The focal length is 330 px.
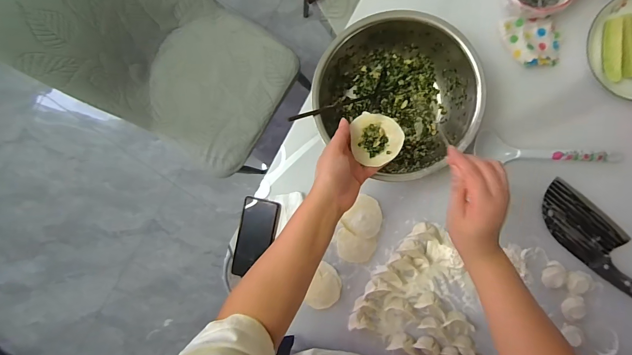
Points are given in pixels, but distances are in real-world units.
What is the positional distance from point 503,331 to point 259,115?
80.5 cm

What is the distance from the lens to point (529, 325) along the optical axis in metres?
0.372

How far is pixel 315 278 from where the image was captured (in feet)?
2.168

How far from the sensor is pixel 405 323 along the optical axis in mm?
642

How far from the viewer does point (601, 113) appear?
1.857 feet

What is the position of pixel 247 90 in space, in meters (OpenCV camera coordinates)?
(-0.207, -0.262, 0.995)

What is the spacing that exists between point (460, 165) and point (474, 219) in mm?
66

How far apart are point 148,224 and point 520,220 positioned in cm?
153.4

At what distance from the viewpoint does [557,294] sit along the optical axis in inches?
23.17

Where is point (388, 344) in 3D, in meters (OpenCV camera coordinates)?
(0.142, 0.326, 0.644)

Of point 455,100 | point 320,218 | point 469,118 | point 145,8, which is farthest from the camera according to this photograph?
point 145,8

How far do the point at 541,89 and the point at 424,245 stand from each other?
0.353m

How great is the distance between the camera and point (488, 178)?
39.4cm

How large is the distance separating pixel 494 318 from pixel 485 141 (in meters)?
0.320

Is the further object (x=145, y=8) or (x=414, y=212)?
(x=145, y=8)

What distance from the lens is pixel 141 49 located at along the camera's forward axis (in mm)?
947

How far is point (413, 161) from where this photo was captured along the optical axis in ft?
1.917

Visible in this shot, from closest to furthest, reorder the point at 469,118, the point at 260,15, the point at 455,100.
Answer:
the point at 469,118, the point at 455,100, the point at 260,15

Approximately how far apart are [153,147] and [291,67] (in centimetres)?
97.0

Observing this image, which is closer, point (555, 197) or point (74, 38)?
point (555, 197)

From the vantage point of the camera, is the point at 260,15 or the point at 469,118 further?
the point at 260,15

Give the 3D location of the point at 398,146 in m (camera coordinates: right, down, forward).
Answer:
(0.116, -0.044, 0.467)

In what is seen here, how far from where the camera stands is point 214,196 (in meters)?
1.590
